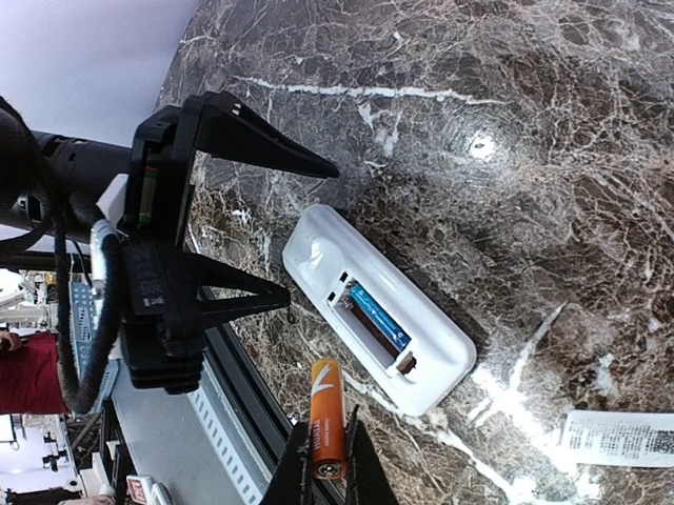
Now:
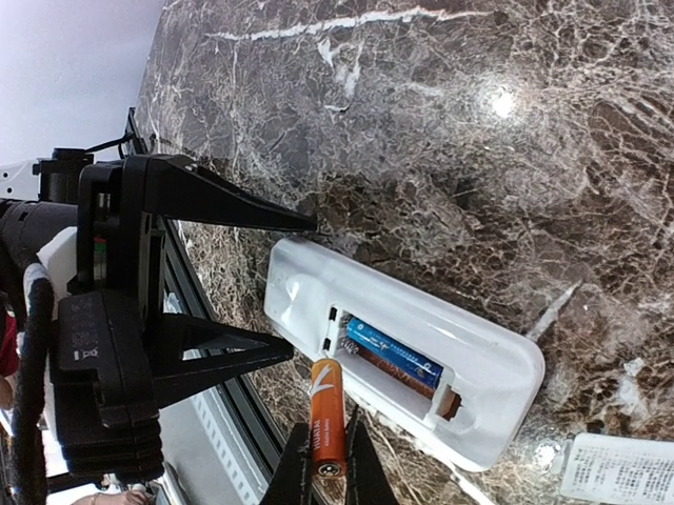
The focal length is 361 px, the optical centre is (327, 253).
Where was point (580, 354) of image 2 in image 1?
[567, 353]
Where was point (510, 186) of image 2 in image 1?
[516, 235]
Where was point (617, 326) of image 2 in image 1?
[593, 332]
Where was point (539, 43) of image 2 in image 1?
[543, 131]
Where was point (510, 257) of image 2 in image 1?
[515, 286]
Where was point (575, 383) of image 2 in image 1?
[565, 375]
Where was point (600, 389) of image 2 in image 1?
[583, 378]
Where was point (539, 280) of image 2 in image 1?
[537, 302]
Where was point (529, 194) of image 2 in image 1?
[530, 241]
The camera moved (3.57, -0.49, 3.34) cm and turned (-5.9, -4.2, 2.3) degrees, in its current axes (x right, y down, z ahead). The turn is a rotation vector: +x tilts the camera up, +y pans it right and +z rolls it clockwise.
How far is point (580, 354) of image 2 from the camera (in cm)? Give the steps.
Match in image 1: (567, 353)
Lens distortion: too large to triangulate
Depth ≈ 8.6 cm
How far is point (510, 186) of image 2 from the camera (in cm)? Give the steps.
Match in image 1: (516, 235)
Lens distortion: too large to triangulate
Depth ≈ 10.3 cm
